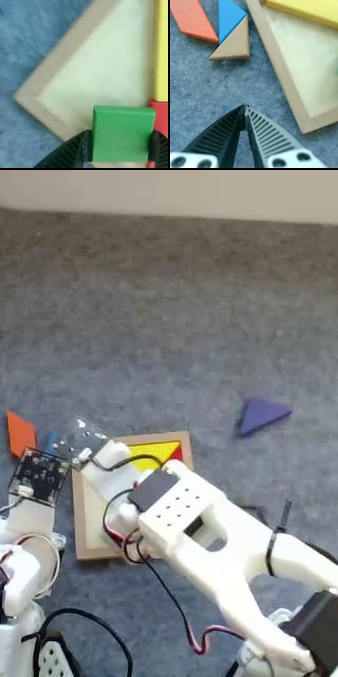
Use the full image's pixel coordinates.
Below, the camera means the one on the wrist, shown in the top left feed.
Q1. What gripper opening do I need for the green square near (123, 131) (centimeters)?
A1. 3.3 cm.

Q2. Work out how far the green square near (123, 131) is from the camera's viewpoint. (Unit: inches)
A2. 4.4 in.

